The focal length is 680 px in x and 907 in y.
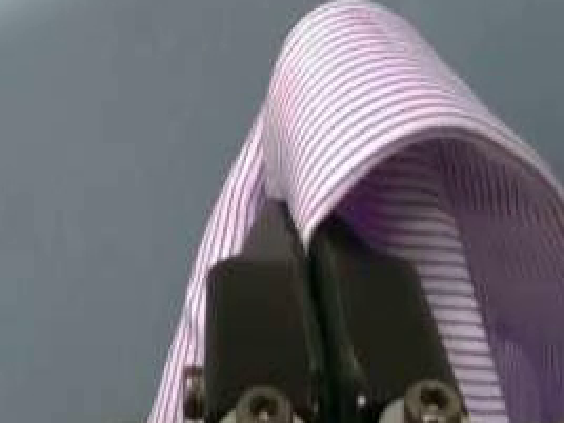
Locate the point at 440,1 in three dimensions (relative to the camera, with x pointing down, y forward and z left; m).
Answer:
(-0.186, 0.834, -0.184)

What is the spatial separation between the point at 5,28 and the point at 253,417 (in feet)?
1.68

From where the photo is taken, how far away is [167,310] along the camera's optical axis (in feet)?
2.15

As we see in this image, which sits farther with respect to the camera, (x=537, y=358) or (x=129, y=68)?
(x=129, y=68)

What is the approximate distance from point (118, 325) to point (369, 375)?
1.800ft

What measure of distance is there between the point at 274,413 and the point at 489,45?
0.78m

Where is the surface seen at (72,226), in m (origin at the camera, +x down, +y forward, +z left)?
(0.009, 0.579, 0.182)

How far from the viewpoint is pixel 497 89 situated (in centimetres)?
82.0

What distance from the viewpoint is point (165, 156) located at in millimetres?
639

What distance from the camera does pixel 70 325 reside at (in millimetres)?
584

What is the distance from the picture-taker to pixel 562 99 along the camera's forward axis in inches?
30.53

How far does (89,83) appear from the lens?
583mm

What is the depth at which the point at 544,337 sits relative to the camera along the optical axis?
0.499 ft

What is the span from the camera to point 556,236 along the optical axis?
14.3cm

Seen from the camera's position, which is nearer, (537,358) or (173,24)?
(537,358)

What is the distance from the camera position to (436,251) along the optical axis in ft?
0.48

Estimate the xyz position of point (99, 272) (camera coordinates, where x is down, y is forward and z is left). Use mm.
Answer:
(40, 600, 163)

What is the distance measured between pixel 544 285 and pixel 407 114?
4.9 centimetres

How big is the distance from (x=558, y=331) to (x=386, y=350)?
0.07 m
